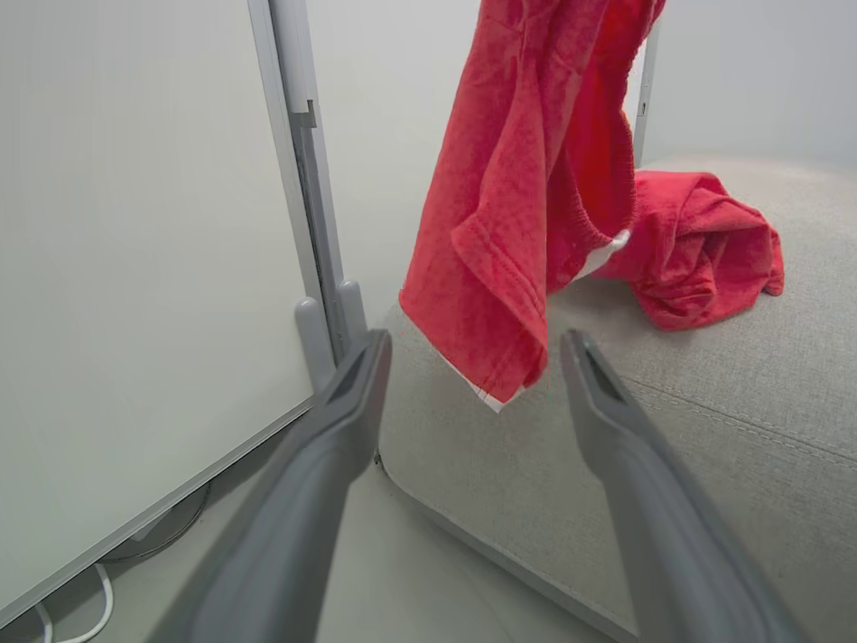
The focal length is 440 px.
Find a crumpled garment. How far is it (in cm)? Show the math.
Pixel: (698, 252)
Edge pixels: (645, 312), (735, 199)
Size in pixels = sqrt((735 - 645)^2 + (312 - 199)^2) = 144 px
True size ≈ 10.1 cm
Depth = focal length * true size / size in pixels = 440 * 10.1 / 144 = 30.9 cm
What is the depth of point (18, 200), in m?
0.355
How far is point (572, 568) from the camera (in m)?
0.370
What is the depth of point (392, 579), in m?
0.521
